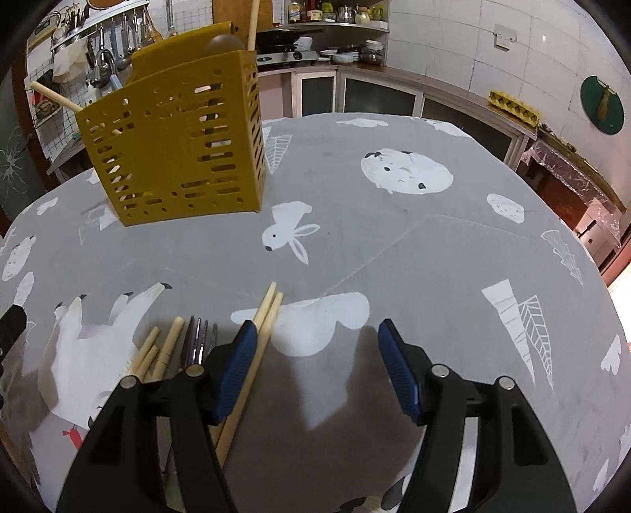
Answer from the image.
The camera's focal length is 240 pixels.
(1) Which is at a greater distance from the camera, the surface at column 490, row 357 or the surface at column 210, row 269?
Solution: Farther: the surface at column 210, row 269
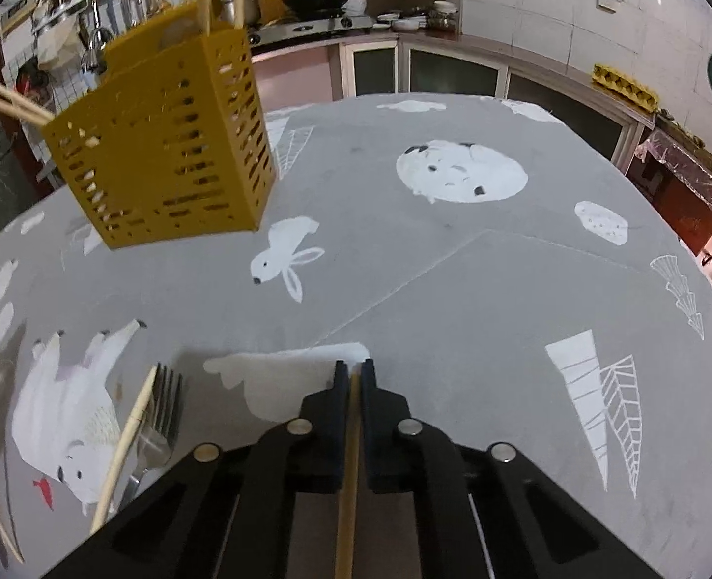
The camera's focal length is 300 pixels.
(2) Which is at a greater distance from the camera, the surface at column 306, row 228 or the surface at column 424, row 298?
Solution: Farther: the surface at column 306, row 228
